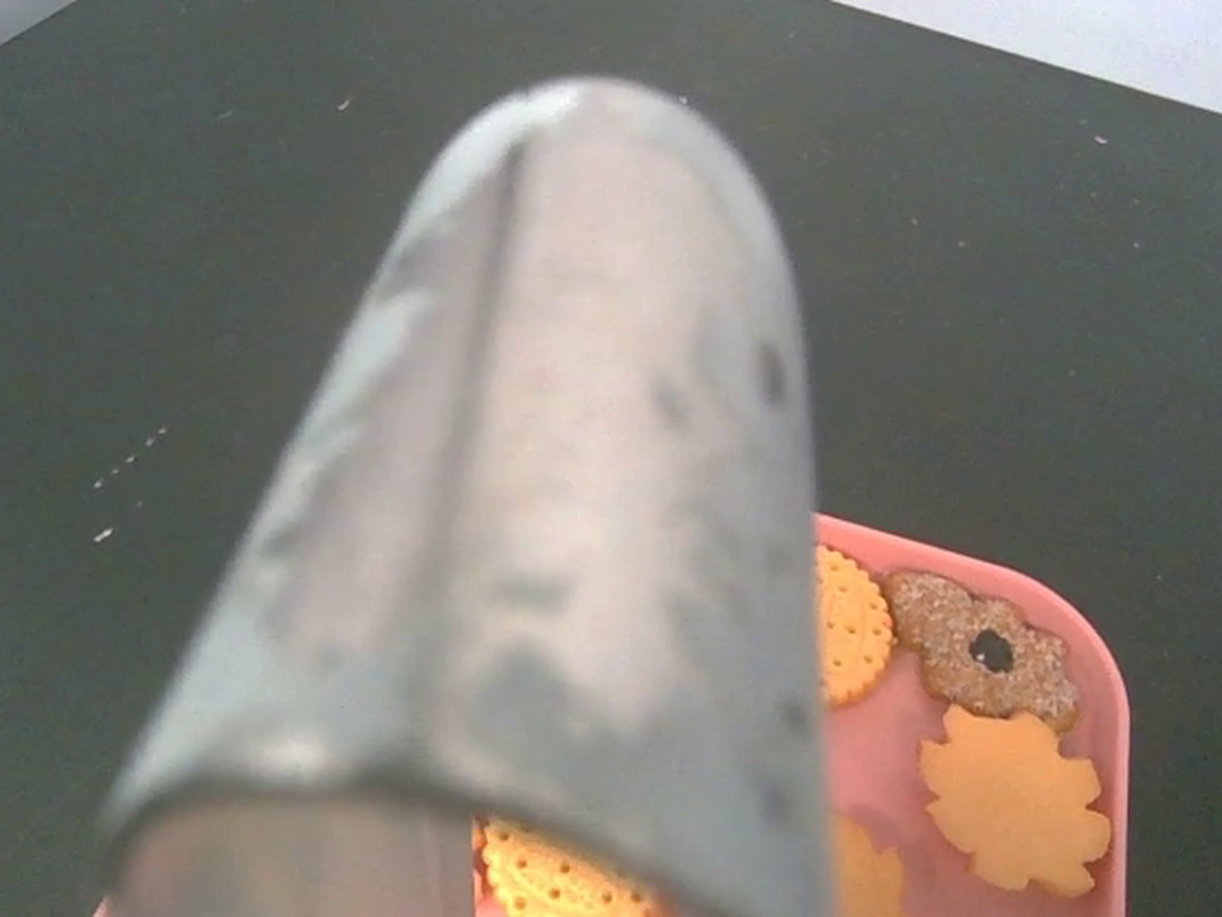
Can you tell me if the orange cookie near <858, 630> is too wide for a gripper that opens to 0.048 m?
No

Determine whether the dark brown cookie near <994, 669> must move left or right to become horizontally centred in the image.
Left

